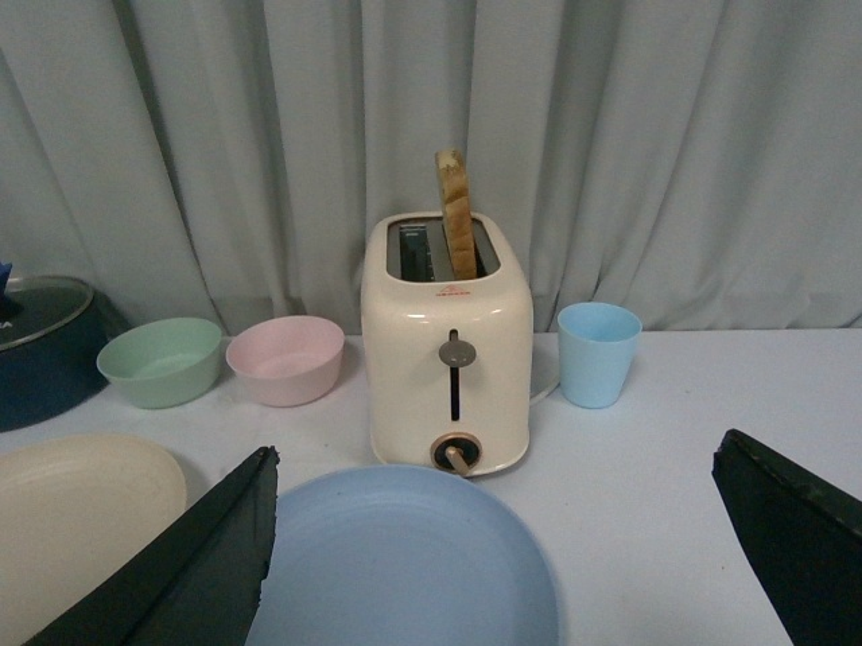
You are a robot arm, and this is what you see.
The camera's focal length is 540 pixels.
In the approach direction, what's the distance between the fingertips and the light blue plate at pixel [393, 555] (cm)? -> roughly 16.8 centimeters
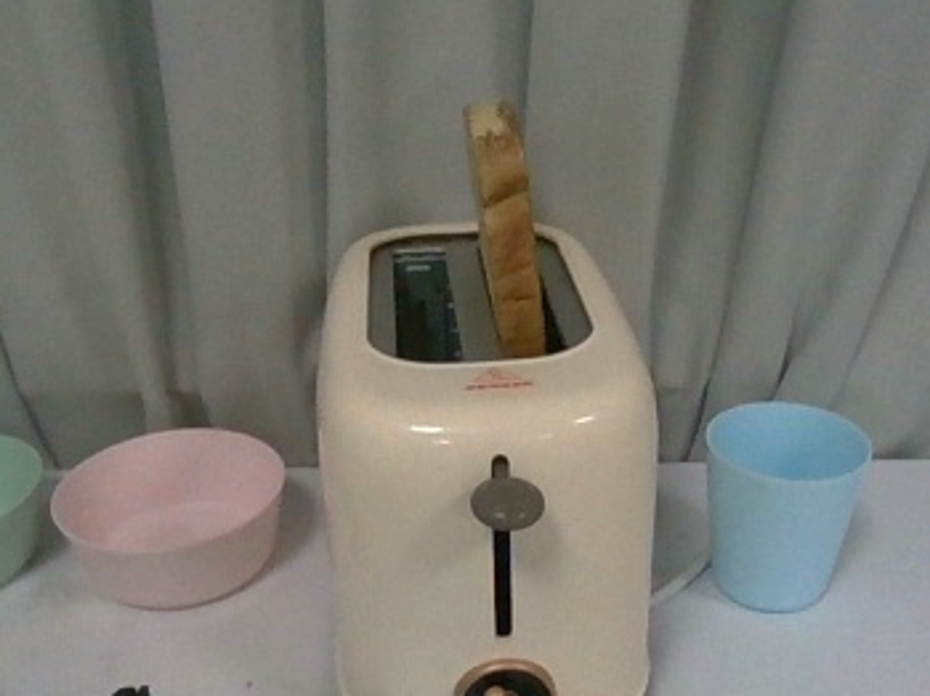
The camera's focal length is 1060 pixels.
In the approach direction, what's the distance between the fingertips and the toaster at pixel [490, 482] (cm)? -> roughly 23.0 centimeters
